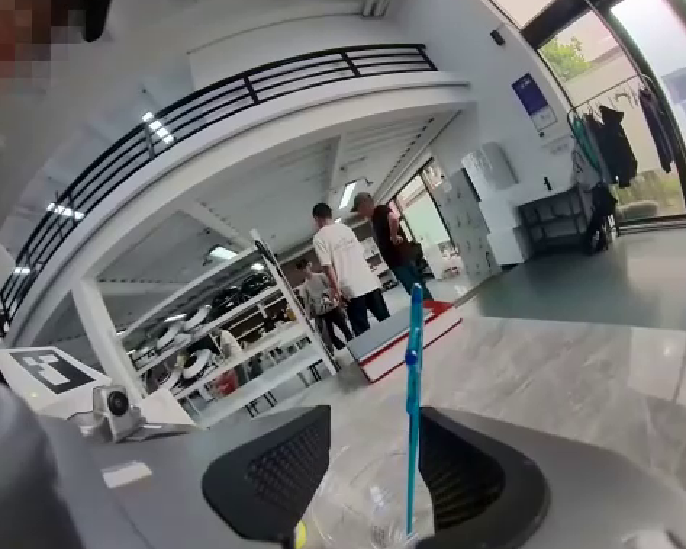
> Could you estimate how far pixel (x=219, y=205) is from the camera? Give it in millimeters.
2826 mm
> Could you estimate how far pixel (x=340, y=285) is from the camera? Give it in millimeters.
1727 mm
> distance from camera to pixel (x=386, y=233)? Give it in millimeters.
2108 mm
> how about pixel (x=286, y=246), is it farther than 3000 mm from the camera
yes
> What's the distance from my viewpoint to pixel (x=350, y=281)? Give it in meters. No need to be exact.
1.70 m
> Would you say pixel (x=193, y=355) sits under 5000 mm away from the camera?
yes
